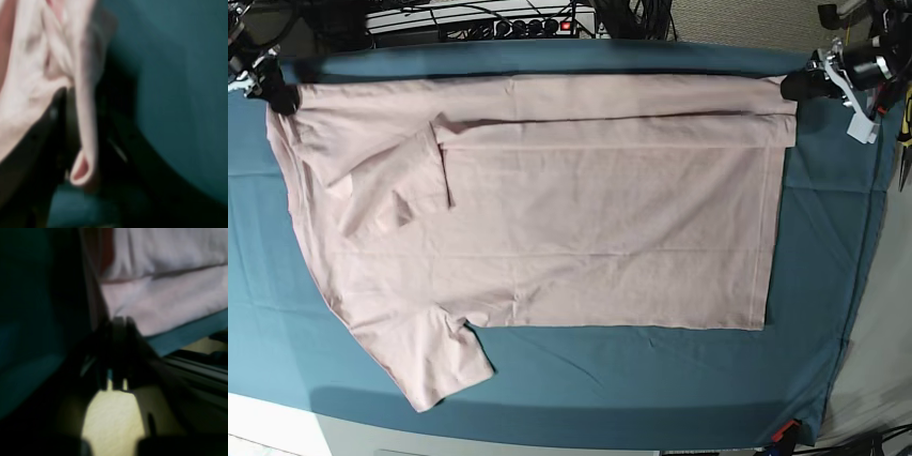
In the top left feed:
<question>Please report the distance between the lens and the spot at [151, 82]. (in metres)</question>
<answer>Approximately 0.120 metres.</answer>
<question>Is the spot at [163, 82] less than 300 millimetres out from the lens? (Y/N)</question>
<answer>Y.</answer>
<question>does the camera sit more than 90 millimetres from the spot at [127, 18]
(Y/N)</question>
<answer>Y.</answer>
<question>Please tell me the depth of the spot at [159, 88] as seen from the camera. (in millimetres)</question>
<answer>Close to 117 millimetres.</answer>
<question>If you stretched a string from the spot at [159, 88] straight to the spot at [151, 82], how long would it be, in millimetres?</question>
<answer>I'd say 6 millimetres.</answer>
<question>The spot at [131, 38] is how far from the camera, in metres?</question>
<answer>It's roughly 0.125 metres from the lens.</answer>
